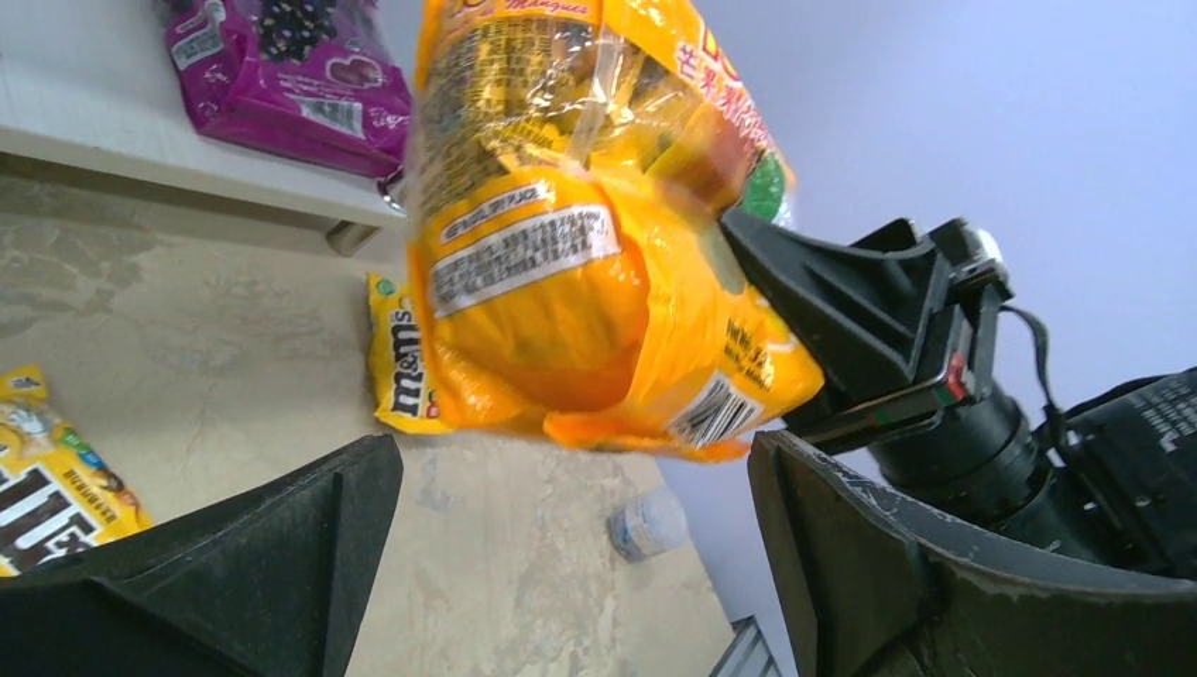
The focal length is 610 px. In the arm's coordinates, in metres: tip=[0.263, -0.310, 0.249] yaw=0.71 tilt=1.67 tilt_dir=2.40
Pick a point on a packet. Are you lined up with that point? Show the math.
Packet: at (68, 504)
Spot straight below the gripper: (575, 446)
Offset right in the image ~ -0.064 m
Offset up in the image ~ 0.047 m (as if seen from straight overhead; perspective puts the point's pixel below the landing spot)
Image right, in the arm's axes = (cos(yaw), sin(yaw)) = (cos(0.71), sin(0.71)) = (0.758, 0.652)
Image up, in the arm's axes = (-sin(yaw), cos(yaw)) = (-0.652, 0.758)
Move = offset right * image right + offset up * image up = -0.064 * (0.758, 0.652) + 0.047 * (-0.652, 0.758) = (-0.079, -0.006) m
New position = tip + move = (0.263, -0.310) + (-0.079, -0.006) = (0.184, -0.316) m
Distance to move = sqrt((-0.079)**2 + (-0.006)**2) = 0.079 m
Lined up (within 0.02 m)? 0.079 >= 0.02, so no
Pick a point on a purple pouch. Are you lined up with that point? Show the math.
Purple pouch: at (292, 85)
Spot straight below the gripper: (575, 446)
Offset right in the image ~ -0.119 m
Offset up in the image ~ 0.259 m
Image right, in the arm's axes = (cos(yaw), sin(yaw)) = (cos(0.71), sin(0.71)) = (0.758, 0.652)
Image up, in the arm's axes = (-sin(yaw), cos(yaw)) = (-0.652, 0.758)
Move = offset right * image right + offset up * image up = -0.119 * (0.758, 0.652) + 0.259 * (-0.652, 0.758) = (-0.259, 0.119) m
New position = tip + move = (0.263, -0.310) + (-0.259, 0.119) = (0.004, -0.191) m
Distance to move = sqrt((-0.259)**2 + 0.119**2) = 0.285 m
Lined up (within 0.02 m)? 0.285 >= 0.02, so no
